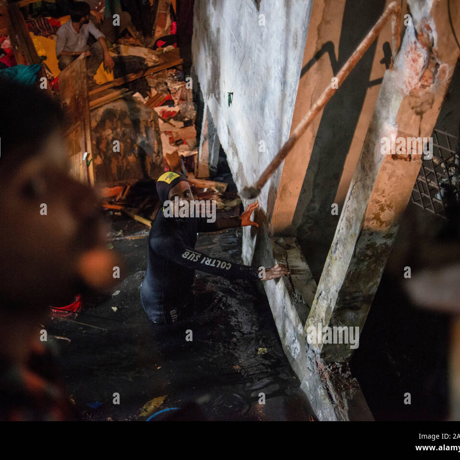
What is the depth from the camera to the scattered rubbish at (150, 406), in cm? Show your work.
Edges: (138, 415), (167, 396)
Actual size across the view: about 31.2 cm
Apparent size = sqrt((167 - 138)^2 + (415 - 396)^2) = 35 px
Focal length: about 410 px
Distance from the camera = focal length * actual size / apparent size = 410 * 31.2 / 35 = 365.5 cm
